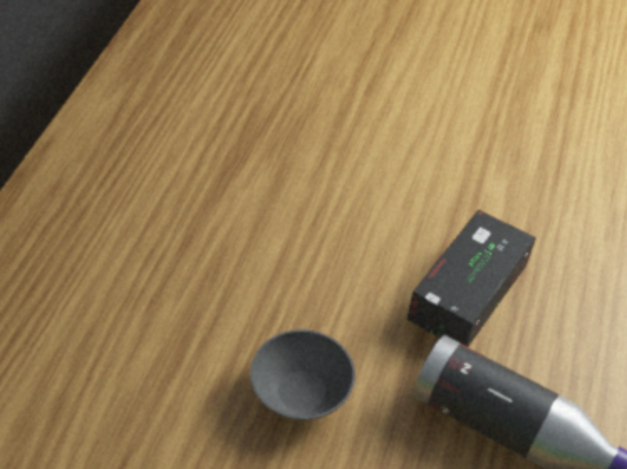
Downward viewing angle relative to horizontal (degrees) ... 49 degrees
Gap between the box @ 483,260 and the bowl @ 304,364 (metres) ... 0.082 m
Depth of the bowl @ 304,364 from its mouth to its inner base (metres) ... 0.030 m
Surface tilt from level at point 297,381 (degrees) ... 1 degree
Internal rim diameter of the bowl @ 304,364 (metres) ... 0.086 m
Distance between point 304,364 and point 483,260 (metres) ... 0.193 m
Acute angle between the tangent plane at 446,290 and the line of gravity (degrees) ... 90 degrees
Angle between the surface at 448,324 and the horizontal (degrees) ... 90 degrees
